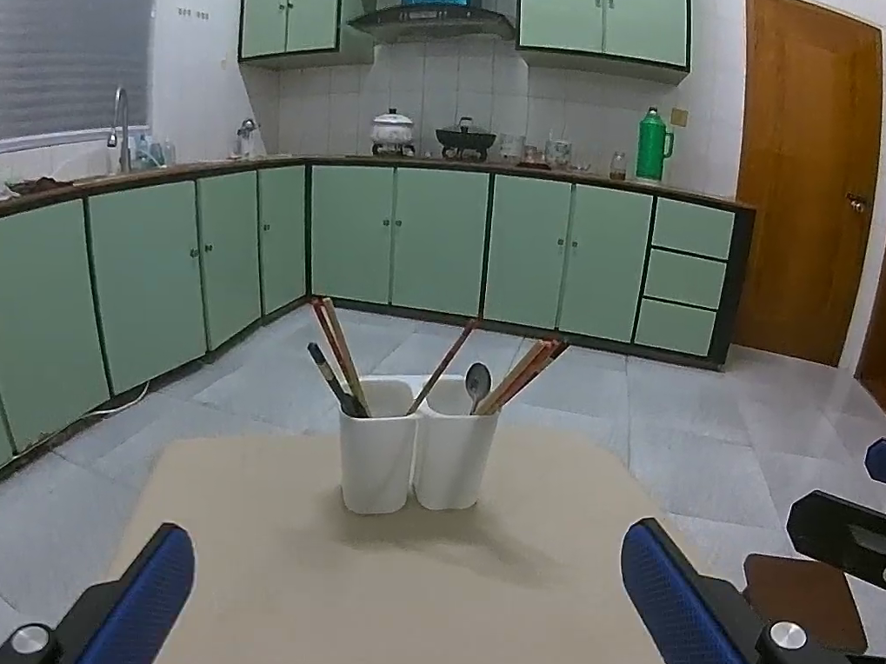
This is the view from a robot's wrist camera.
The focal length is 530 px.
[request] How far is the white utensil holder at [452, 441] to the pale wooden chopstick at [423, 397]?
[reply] 0.049 m
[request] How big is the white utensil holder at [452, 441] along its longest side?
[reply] 0.126 m
